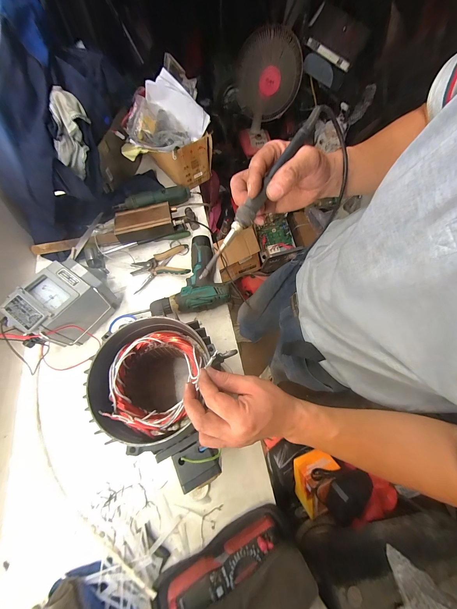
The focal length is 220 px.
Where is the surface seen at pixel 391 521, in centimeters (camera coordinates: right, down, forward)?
(37.6, 50.2, 51.3)

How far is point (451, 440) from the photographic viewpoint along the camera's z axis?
0.849ft

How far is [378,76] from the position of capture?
1.631 m

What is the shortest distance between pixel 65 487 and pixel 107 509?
9.0cm

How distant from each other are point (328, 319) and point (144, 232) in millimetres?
480

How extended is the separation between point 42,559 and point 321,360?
58.5 centimetres

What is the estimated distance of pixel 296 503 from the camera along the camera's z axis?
717 millimetres

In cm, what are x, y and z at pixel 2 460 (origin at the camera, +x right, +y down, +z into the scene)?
(-41.4, 28.5, 40.5)

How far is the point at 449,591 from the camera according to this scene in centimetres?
37.6

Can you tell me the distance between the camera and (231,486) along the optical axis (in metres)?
0.415

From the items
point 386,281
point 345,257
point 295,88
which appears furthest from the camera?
point 295,88

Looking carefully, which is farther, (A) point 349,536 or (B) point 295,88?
(B) point 295,88

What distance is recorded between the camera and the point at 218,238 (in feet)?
3.614

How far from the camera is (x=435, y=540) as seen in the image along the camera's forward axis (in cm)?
45.0

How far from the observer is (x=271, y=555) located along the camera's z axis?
332 millimetres

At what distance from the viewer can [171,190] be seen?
65.8 cm

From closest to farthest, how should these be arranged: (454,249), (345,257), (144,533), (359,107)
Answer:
(454,249) < (345,257) < (144,533) < (359,107)

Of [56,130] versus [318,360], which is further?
[56,130]

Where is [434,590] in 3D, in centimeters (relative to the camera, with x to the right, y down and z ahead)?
(31.9, 44.4, 34.4)

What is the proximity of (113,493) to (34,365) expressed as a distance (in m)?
0.284

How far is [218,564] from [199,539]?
54mm

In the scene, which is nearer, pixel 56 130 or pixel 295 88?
pixel 56 130

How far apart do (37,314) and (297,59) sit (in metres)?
1.860
